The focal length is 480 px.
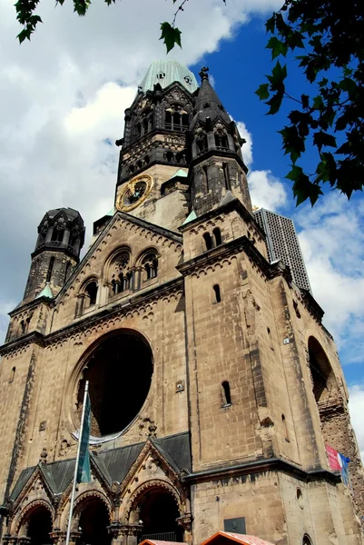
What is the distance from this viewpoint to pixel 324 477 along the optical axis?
54.6 feet

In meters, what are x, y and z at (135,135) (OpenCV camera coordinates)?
(-3.89, -11.48, 40.19)

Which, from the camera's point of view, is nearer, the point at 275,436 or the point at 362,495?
the point at 275,436

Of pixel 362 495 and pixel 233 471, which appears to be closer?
pixel 233 471

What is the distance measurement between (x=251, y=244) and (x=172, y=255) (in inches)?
209

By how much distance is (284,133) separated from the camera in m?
6.34

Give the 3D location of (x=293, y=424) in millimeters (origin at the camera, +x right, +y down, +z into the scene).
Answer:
(4238, 5771, 18156)

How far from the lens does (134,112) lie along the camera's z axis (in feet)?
139

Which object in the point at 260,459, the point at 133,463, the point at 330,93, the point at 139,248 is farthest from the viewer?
the point at 139,248

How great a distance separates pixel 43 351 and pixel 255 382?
1400 cm

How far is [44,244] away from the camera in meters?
32.1

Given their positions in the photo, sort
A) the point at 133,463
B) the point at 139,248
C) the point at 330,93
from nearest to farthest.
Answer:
1. the point at 330,93
2. the point at 133,463
3. the point at 139,248

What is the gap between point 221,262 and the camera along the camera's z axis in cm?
2048

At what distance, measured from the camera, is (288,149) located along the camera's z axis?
20.7 feet

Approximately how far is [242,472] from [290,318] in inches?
293

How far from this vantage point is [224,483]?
15.3 m

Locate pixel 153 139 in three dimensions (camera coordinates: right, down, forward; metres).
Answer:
(-2.19, -10.33, 37.16)

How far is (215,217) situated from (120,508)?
12732 millimetres

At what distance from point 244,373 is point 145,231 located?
12117 millimetres

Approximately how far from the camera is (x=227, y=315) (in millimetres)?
18859

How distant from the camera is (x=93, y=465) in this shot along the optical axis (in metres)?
19.0

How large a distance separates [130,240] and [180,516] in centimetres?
1544
